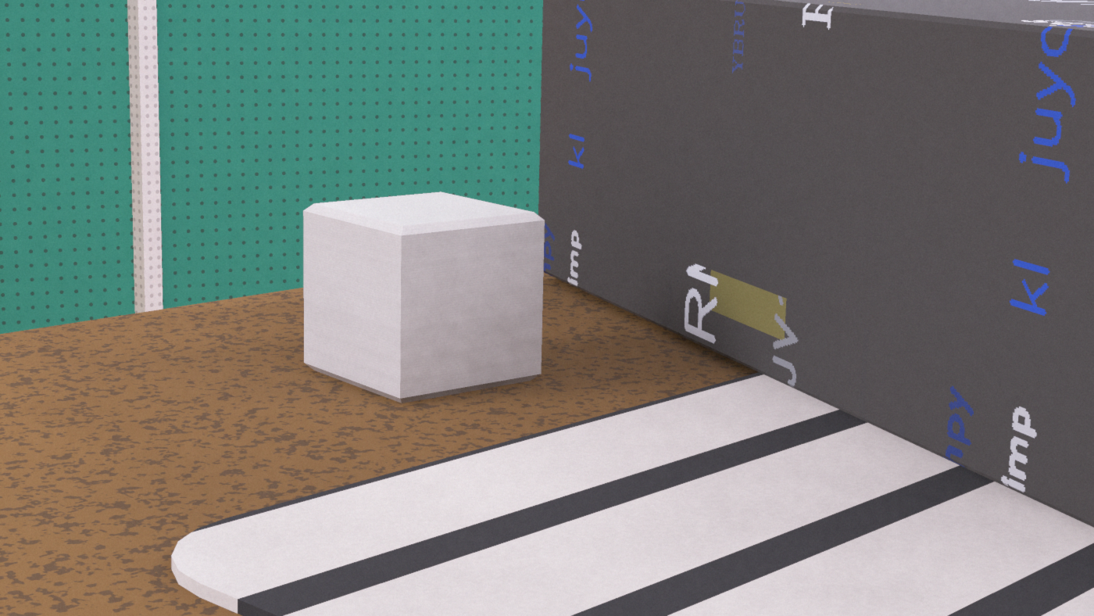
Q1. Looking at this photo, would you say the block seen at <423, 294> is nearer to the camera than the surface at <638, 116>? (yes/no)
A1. Yes.

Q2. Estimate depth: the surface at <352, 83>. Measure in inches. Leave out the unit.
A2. 126.0

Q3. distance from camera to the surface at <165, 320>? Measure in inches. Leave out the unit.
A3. 13.6

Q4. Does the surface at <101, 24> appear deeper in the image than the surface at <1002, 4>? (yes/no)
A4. Yes.

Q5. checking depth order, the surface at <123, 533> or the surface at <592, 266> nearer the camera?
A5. surface at <123, 533>

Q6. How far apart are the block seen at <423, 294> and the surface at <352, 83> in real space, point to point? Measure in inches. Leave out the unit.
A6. 116.5

